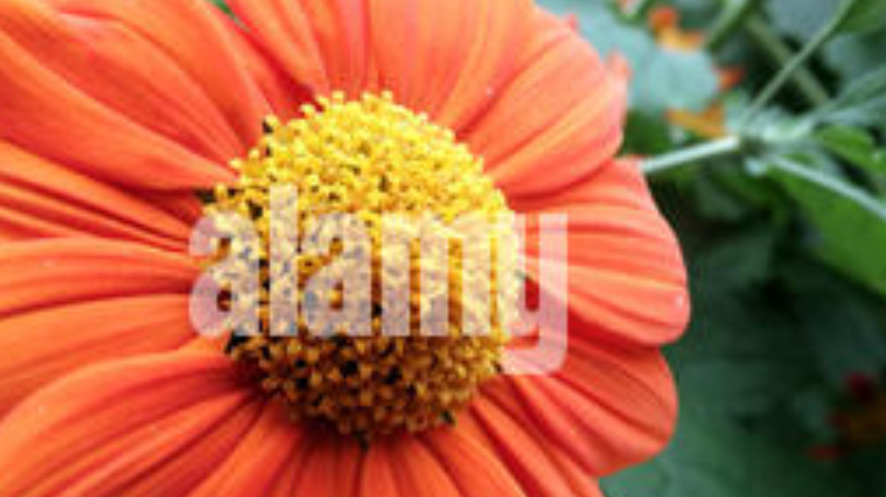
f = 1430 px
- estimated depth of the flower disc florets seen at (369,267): 0.11 meters
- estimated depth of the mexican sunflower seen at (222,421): 0.11 meters
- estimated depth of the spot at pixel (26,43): 0.11 meters
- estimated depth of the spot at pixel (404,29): 0.12 meters
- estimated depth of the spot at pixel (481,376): 0.12 meters
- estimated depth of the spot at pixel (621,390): 0.12 meters
